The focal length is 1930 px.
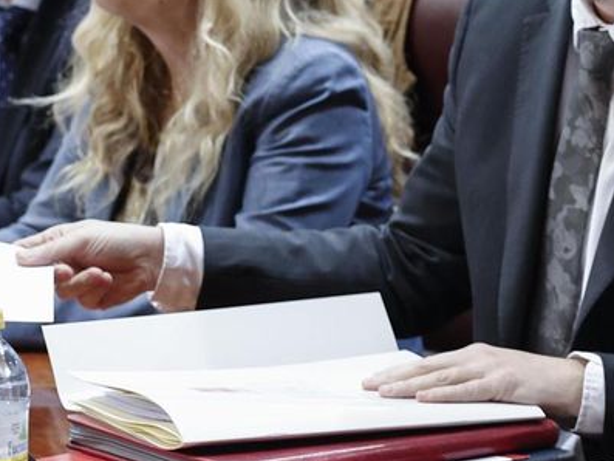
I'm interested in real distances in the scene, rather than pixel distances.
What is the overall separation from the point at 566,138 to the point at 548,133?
31 millimetres

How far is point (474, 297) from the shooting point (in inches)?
79.2

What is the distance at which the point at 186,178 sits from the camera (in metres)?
2.42

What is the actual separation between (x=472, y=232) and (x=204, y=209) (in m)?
0.51

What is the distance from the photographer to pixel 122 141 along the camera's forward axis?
8.33 feet

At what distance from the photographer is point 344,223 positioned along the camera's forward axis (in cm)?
233

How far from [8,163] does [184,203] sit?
0.63 m

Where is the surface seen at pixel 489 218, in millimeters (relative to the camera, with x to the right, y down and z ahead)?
(186, -12, 1956)

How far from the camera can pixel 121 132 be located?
2538 mm

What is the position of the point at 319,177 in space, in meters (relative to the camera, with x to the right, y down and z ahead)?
(0.02, -0.06, 2.33)

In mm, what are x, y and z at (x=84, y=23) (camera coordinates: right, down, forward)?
(-301, -281, 2668)

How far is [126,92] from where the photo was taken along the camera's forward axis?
2.56m

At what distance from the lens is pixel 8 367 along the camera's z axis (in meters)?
1.42

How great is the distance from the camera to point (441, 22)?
105 inches

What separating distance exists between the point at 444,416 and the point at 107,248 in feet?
1.83

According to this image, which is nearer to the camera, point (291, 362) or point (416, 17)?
point (291, 362)

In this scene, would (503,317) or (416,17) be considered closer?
(503,317)

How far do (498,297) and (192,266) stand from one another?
32 centimetres

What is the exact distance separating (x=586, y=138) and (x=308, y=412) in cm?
49

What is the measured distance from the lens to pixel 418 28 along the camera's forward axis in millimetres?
2714
